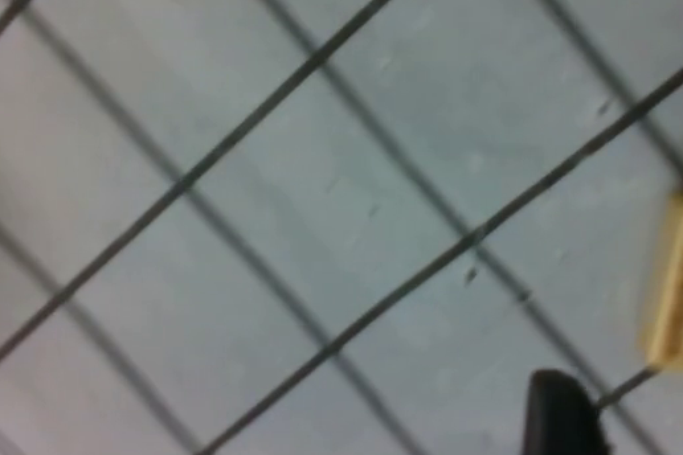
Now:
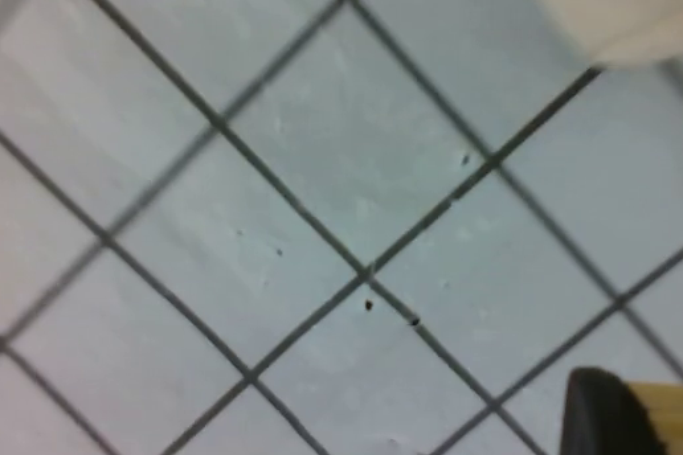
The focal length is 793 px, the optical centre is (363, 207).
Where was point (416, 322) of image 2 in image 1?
[525, 297]
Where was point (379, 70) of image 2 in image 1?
[507, 1]
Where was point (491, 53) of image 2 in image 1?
out of view
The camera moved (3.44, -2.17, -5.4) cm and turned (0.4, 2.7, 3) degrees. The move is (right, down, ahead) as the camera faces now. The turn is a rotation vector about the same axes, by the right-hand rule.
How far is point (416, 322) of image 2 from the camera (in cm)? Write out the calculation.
Same point in image 1: (525, 297)
Lens distortion: small
Without the rotation = (525, 297) rotated by (-0.4, -2.7, -3) degrees = (491, 294)
Disparity in x = 491 − 416 = 75 px
Pixels from centre = 491 − 363 = 128 px
Depth = (focal length × move right − pixels from centre × move ahead) ÷ disparity = (793 × 3.44 − 128 × (-5.4)) ÷ 75 = (2727.92 − (-691.2)) ÷ 75 = 3419.12 ÷ 75 = 45.6 cm
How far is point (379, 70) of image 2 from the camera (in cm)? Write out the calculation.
Same point in image 1: (507, 1)
Lens distortion: small
Without the rotation = (507, 1) rotated by (-0.4, -2.7, -3) degrees = (458, 2)
Disparity in x = 458 − 379 = 79 px
Pixels from centre = 458 − 363 = 95 px
Depth = (focal length × move right − pixels from centre × move ahead) ÷ disparity = (793 × 3.44 − 95 × (-5.4)) ÷ 79 = (2727.92 − (-513)) ÷ 79 = 3240.92 ÷ 79 = 41.0 cm
